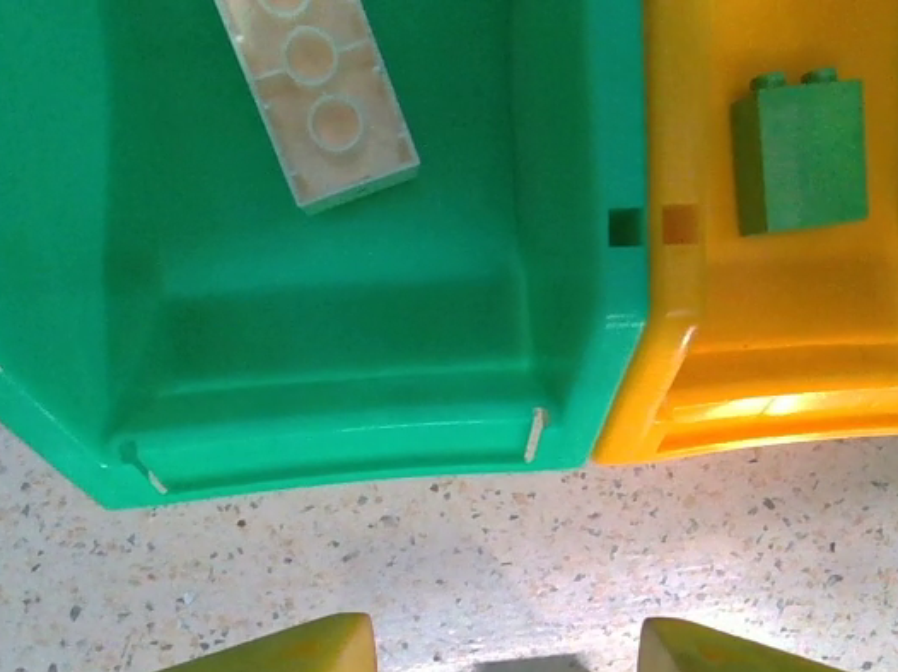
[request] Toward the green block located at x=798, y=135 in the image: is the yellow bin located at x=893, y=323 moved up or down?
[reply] Up
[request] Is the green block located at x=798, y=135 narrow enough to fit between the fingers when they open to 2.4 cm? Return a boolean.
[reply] False
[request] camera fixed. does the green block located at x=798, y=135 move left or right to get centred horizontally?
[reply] Left
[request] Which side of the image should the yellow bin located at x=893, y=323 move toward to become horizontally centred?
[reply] Left
